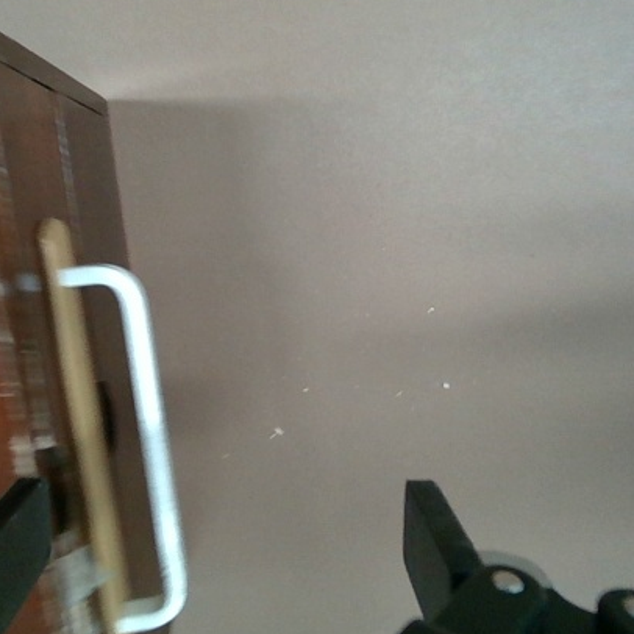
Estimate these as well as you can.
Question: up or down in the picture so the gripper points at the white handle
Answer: Direction: down.

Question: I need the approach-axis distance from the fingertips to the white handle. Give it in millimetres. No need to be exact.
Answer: About 96 mm, forward only.

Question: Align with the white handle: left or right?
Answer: The white handle? left.

